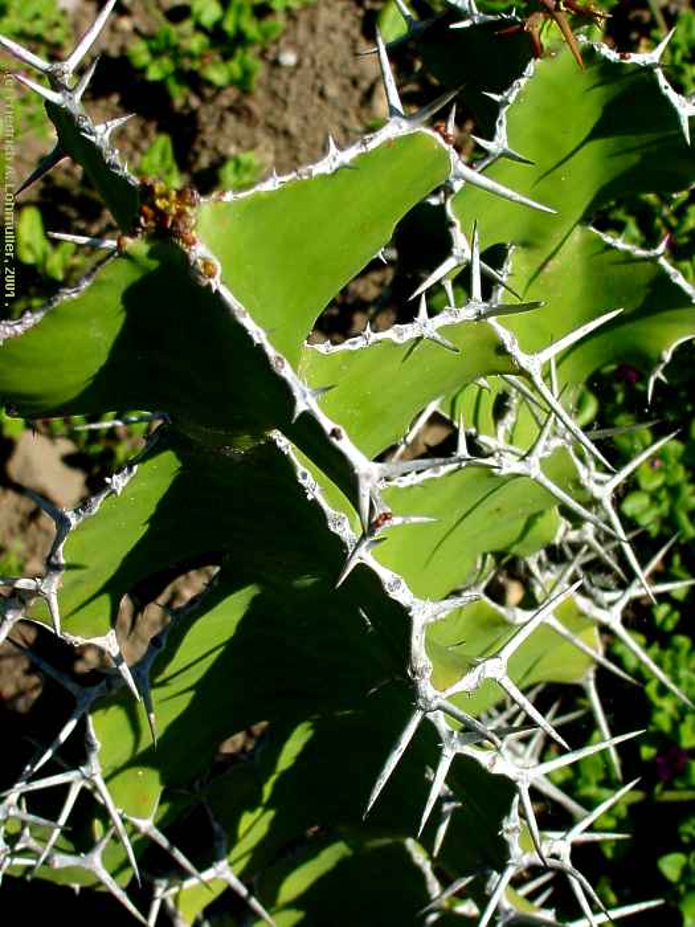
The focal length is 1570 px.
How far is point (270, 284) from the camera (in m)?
0.224
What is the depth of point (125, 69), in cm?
46.1
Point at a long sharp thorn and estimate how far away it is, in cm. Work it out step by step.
Pixel: (602, 723)
Opposite edges: (589, 673), (621, 781)
Size in pixels = √((621 − 589)² + (781 − 673)²) = 113 px
Actual size ≈ 2.6 cm
Distance from the camera = focal length × actual size ÷ size in pixels = 1570 × 2.6 ÷ 113 = 36.1 cm
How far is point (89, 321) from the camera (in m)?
0.219
